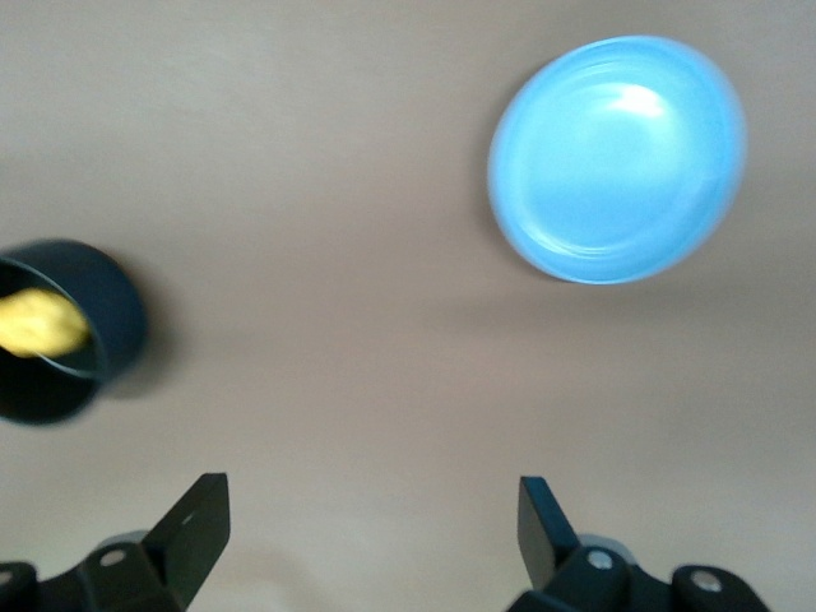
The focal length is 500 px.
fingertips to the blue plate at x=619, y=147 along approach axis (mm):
278
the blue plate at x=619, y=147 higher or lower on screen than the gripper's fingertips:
higher
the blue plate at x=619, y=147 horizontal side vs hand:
right
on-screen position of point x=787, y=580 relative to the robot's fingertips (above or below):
below
